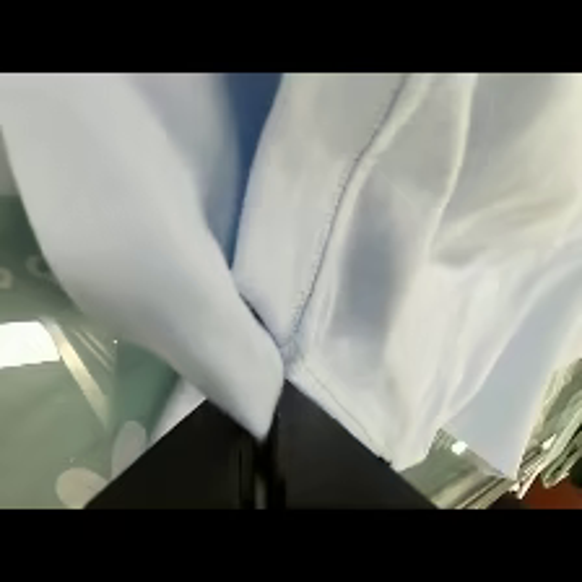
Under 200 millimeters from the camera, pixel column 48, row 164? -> Yes.
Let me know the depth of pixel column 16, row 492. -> 183 millimeters.
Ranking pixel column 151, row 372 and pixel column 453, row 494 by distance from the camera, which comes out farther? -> Pixel column 453, row 494.
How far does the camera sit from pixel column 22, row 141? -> 126 millimeters.
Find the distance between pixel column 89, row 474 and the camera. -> 201 millimeters.
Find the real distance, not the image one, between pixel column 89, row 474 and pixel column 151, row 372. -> 40 millimeters.
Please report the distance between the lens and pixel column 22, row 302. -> 150 millimeters.
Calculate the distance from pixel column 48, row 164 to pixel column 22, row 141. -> 7 millimeters.
